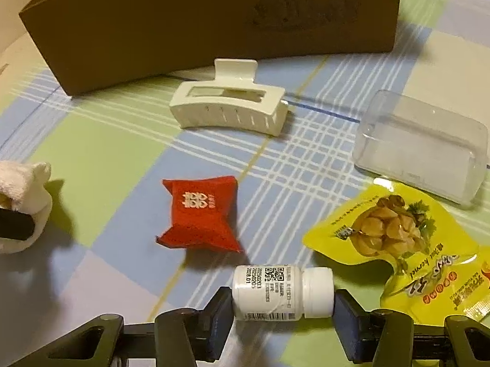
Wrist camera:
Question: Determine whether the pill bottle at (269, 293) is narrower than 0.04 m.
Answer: yep

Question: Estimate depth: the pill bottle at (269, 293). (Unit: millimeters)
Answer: 136 mm

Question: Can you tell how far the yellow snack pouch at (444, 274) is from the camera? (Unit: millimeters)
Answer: 173 mm

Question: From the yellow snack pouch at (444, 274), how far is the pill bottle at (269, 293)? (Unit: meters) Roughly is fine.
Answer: 0.10 m

